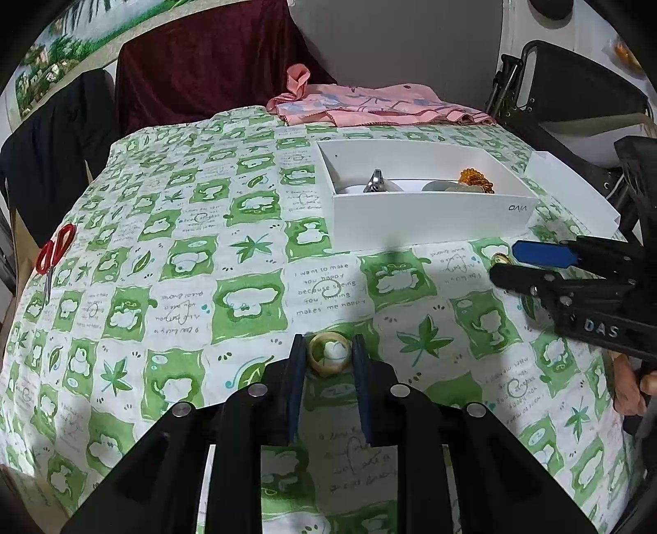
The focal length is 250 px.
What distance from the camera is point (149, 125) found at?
39.8 cm

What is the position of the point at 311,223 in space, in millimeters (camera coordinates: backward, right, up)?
(-190, -14, 43)

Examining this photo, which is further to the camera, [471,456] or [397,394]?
[397,394]

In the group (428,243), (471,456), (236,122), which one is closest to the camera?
(471,456)

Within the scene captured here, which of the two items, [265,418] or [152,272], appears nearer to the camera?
[265,418]

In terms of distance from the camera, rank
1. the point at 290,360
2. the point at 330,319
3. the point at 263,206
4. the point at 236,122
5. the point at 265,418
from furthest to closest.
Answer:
the point at 236,122 > the point at 263,206 > the point at 330,319 > the point at 290,360 > the point at 265,418

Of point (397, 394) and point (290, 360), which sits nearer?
point (397, 394)

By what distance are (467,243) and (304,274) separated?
0.13 m

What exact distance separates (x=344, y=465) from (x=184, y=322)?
0.12 m

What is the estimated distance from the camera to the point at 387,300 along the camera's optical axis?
146mm

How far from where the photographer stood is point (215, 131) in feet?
1.17

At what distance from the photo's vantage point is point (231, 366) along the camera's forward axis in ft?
0.39

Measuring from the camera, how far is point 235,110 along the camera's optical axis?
42.0 centimetres

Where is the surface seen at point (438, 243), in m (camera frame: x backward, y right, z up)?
(-0.179, 0.083, 0.028)

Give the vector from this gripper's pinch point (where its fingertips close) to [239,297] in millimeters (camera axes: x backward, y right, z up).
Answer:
(-15, -54, 24)

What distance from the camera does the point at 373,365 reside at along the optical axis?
0.09m

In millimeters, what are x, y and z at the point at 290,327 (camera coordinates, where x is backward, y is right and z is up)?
(-135, -21, -26)

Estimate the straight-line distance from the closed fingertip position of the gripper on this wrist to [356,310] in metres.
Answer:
0.03

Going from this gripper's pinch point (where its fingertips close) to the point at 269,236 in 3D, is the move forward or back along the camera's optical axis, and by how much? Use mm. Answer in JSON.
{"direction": "forward", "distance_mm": 49}

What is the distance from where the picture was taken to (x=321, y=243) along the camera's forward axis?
0.577ft

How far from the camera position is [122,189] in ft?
0.84

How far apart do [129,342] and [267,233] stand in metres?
0.13

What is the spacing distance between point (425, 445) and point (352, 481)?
5.7cm

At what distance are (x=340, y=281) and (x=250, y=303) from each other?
0.183 ft

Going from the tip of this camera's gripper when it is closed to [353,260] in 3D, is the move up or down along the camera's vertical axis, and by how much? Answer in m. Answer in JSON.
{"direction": "up", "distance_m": 0.047}

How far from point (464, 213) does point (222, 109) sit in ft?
1.79

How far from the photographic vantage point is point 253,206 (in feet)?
0.66
